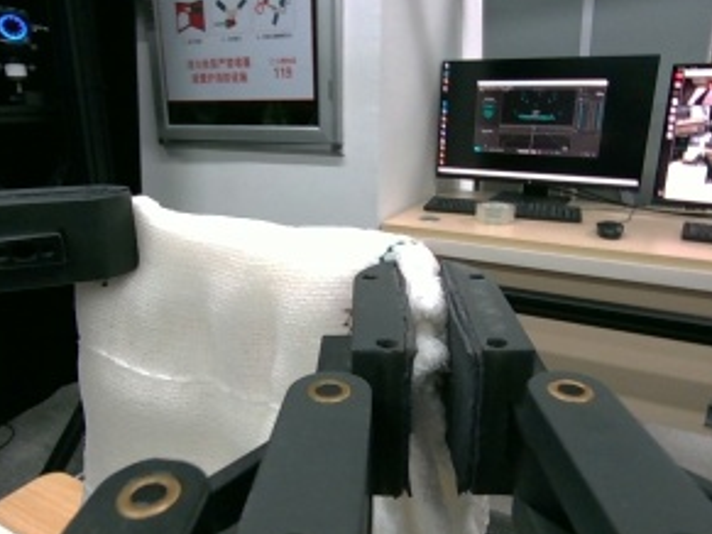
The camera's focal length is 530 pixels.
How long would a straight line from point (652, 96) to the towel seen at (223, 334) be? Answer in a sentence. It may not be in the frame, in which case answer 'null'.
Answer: The real-world distance between point (652, 96) and the towel seen at (223, 334) is approximately 1555 mm.
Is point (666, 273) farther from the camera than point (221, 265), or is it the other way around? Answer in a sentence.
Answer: Looking at point (666, 273) and point (221, 265), the one further back is point (666, 273).
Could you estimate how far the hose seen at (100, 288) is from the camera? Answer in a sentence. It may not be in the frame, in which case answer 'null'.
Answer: null
